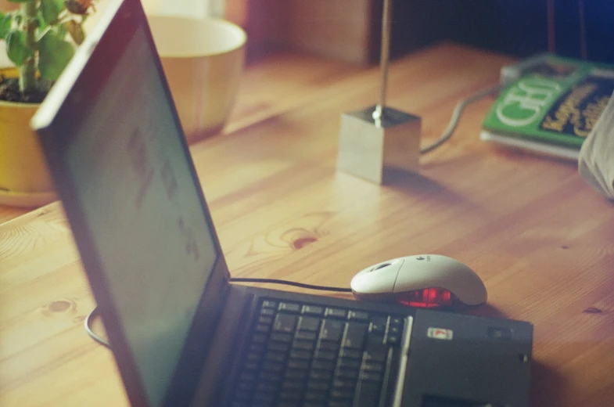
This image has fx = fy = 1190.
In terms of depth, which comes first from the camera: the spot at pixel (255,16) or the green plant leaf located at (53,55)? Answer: the green plant leaf located at (53,55)
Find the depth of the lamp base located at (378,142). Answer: 125.5 cm
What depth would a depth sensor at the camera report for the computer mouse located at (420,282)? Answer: 103.3 cm
